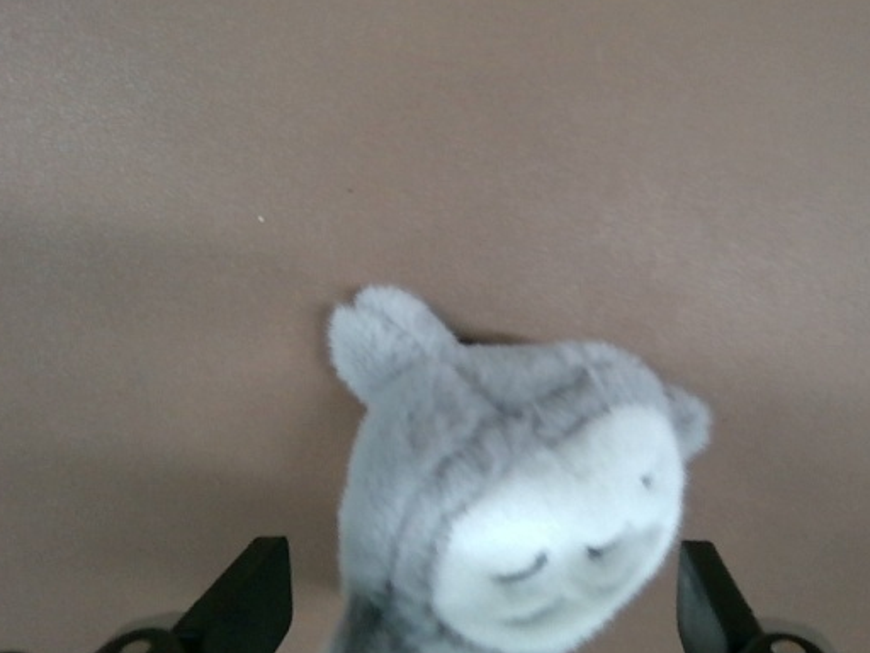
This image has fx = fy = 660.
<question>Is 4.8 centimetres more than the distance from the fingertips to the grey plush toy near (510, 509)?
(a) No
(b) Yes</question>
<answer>b</answer>
